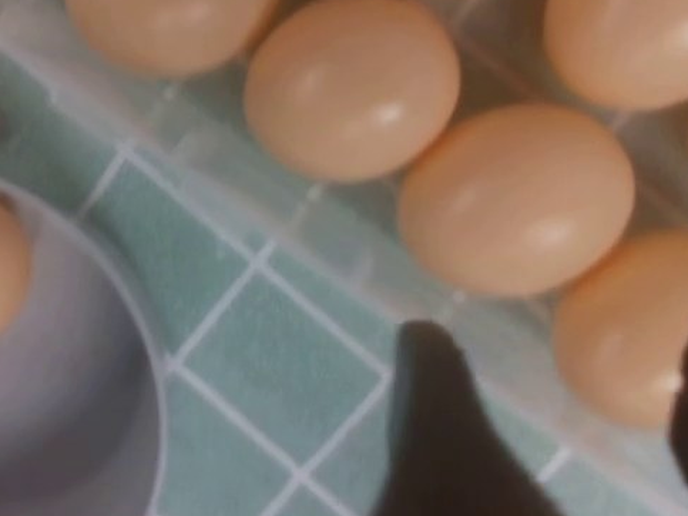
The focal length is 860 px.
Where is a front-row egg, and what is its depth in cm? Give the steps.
Position in the image: (624, 324)
Endpoints: (628, 238), (628, 425)
Size in the image = 425 - 238 = 187 px
Real size ≈ 4.3 cm
Distance = focal length × real size / size in the image = 860 × 4.3 / 187 = 19.8 cm
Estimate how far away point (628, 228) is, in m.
0.224
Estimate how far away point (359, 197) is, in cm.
23.5
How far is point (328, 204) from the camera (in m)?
0.237
